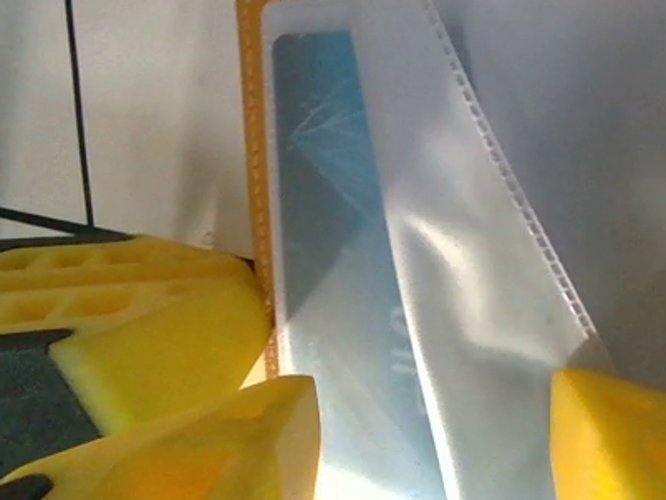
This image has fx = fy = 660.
**Question:** To point the jaws dead-on at the credit card at pixel <322, 242>, how much should they move horizontally and vertically in the gripper's frame?
**Answer:** To face the credit card at pixel <322, 242> head-on, the hand should translate 0.019 m to the left and 0.007 m up.

**Question:** Camera-to-credit card at pixel <322, 242> range?
**Answer:** The camera sees the credit card at pixel <322, 242> at a depth of 0.119 m.

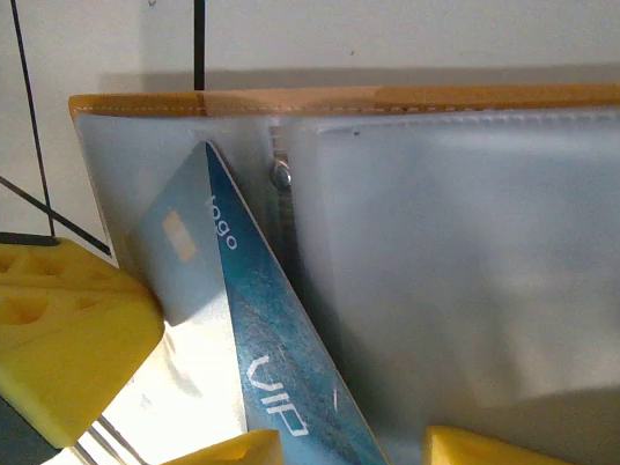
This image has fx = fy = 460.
**Question:** To point the jaws dead-on at the blue credit card at pixel <285, 382>, how much should they move horizontally and vertically in the gripper's frame?
**Answer:** To face the blue credit card at pixel <285, 382> head-on, the hand should translate 0.015 m to the left and 0.006 m up.

**Question:** Camera-to-blue credit card at pixel <285, 382> range?
**Answer:** The camera sees the blue credit card at pixel <285, 382> at a depth of 0.103 m.

